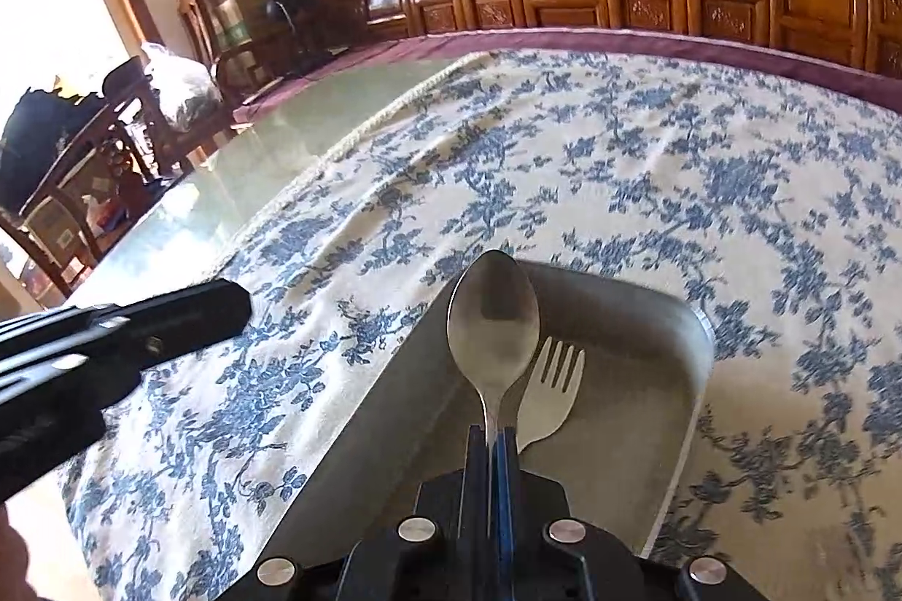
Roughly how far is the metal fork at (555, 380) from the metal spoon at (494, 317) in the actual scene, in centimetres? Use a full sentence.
The metal spoon at (494, 317) lies at a distance from the metal fork at (555, 380) of about 7.8 centimetres.
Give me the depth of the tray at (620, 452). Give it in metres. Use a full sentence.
Measured from the camera, the tray at (620, 452) is 0.193 metres away.
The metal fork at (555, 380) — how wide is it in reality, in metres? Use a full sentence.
The metal fork at (555, 380) is approximately 0.024 metres in width.
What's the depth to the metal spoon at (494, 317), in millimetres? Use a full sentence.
The distance from the camera to the metal spoon at (494, 317) is 151 millimetres.
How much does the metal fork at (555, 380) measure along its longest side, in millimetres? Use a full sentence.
In the real world, the longest dimension of the metal fork at (555, 380) is about 52 millimetres.
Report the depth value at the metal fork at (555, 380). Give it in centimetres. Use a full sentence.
From the viewpoint of this photo, the metal fork at (555, 380) is 21.7 centimetres away.
